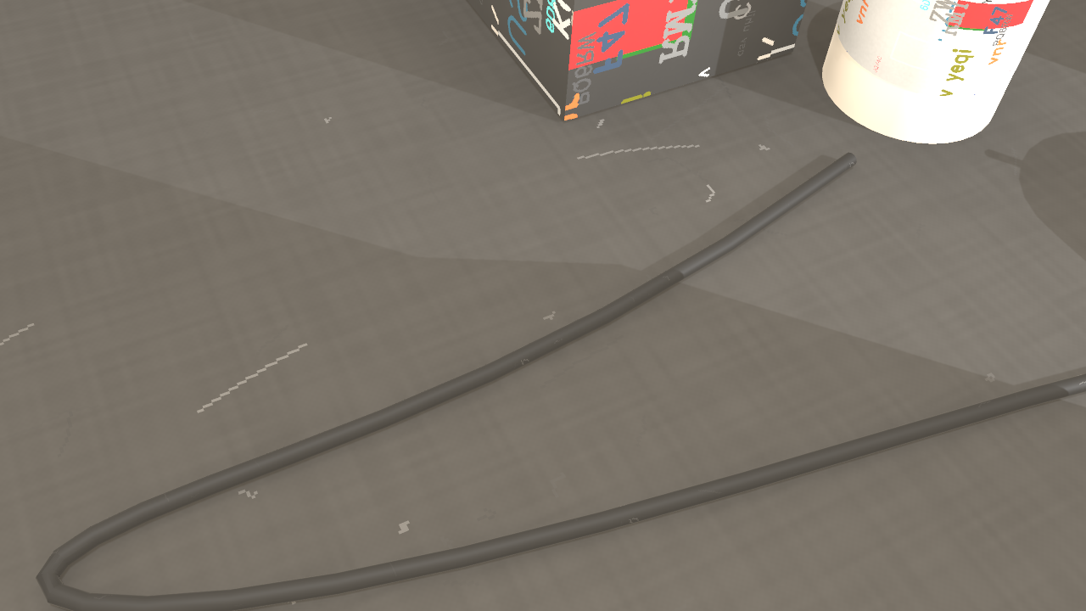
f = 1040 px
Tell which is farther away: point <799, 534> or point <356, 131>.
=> point <356, 131>
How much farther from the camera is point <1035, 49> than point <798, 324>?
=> around 0.069 metres
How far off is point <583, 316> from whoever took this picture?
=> around 0.217 metres
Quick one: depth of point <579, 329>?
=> around 0.214 metres
